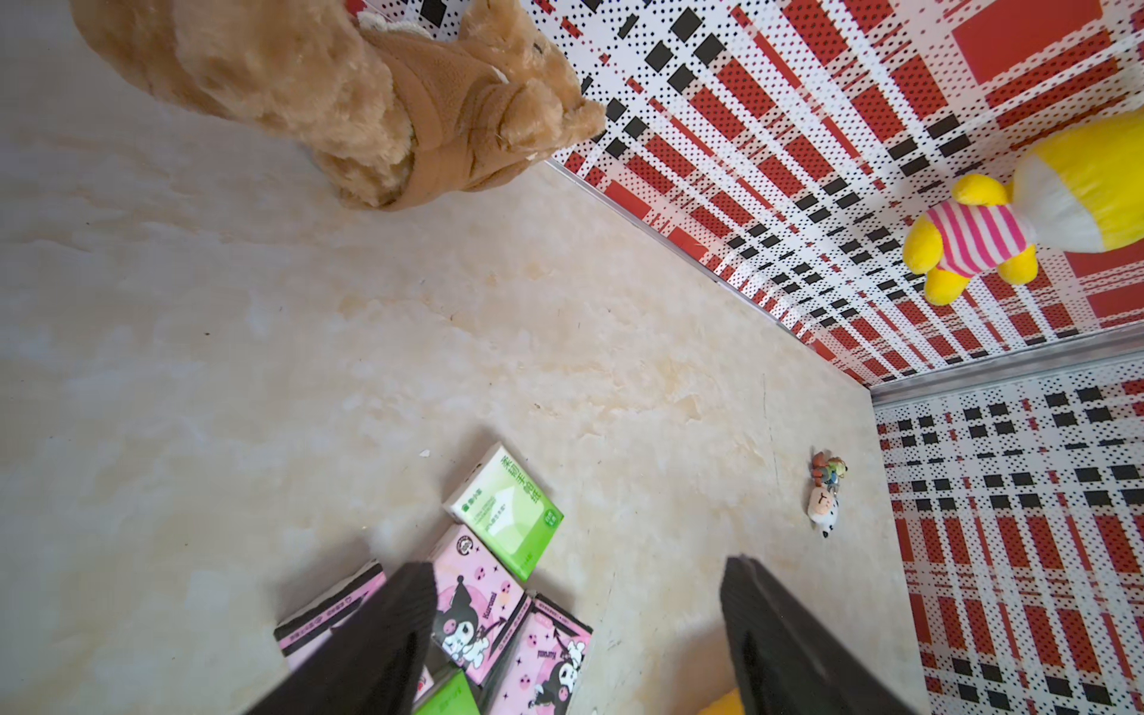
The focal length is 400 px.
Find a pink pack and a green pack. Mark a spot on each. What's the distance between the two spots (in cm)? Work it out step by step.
Pink pack: at (478, 589), depth ≈ 25.6 cm
Green pack: at (498, 502), depth ≈ 27.9 cm
Gap across the image ≈ 4.5 cm
Depth gap = 27.9 - 25.6 = 2.3 cm
Straight-line distance = √(gap across the image² + depth gap²) = √(4.5² + 2.3²) = 5.1 cm
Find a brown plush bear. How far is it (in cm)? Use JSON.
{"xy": [419, 117], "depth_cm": 24.5}
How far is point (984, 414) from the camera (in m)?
0.714
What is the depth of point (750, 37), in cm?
36.2
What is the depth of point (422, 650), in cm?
9.4
